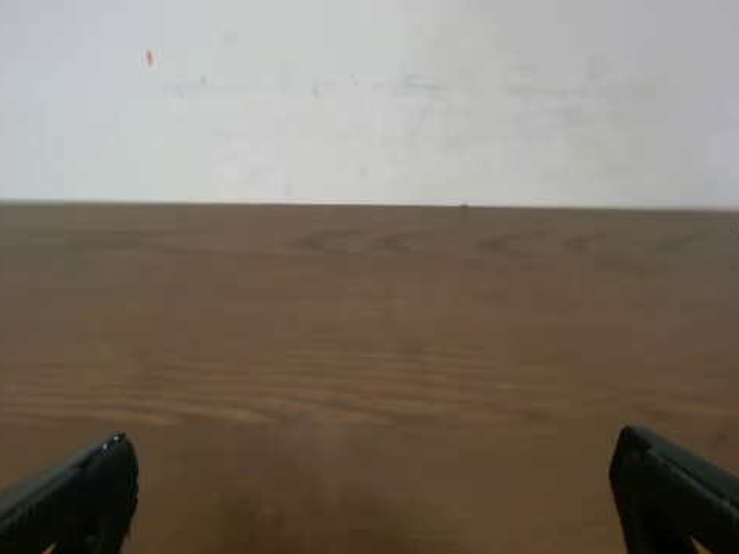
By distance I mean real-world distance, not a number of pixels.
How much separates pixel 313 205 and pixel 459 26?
256 mm

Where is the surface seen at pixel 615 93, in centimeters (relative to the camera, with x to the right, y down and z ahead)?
(27.8, -20.9, 56.6)

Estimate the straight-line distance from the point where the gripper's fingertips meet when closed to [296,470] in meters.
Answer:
0.211

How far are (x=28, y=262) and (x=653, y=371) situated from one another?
558mm

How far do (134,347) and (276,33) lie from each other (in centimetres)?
34.7

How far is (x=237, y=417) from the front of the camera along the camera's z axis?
32.0 centimetres

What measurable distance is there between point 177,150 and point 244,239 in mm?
143

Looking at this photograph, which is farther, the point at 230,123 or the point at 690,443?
the point at 230,123

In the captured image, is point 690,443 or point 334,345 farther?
point 334,345

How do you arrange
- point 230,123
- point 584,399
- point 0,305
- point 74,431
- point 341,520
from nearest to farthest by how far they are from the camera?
point 341,520 → point 74,431 → point 584,399 → point 0,305 → point 230,123

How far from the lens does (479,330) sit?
41.1 cm

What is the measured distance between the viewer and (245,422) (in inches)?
12.46

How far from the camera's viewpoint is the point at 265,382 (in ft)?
1.145

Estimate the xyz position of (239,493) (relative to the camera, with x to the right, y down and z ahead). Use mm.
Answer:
(-72, 119, 273)

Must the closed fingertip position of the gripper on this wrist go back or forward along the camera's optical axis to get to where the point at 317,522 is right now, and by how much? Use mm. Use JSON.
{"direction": "forward", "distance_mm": 166}

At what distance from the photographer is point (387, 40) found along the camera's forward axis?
1.725ft

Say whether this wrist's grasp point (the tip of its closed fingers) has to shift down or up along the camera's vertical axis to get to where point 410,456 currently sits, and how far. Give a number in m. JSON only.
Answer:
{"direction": "down", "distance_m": 0.074}

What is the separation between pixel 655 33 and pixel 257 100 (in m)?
0.436

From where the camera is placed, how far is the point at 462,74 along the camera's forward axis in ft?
1.796

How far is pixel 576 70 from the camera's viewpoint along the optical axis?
551 millimetres

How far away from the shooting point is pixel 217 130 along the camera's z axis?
1.847 feet

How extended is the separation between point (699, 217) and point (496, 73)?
0.325 m

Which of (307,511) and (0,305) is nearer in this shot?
(307,511)

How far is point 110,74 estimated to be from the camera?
52.7 cm

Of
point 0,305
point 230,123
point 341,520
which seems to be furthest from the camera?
point 230,123

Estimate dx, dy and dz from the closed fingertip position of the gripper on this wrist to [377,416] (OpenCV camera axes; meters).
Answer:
(0.007, 0.057, 0.231)

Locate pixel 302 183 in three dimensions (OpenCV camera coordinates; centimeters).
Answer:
(-8.1, -11.2, 60.2)
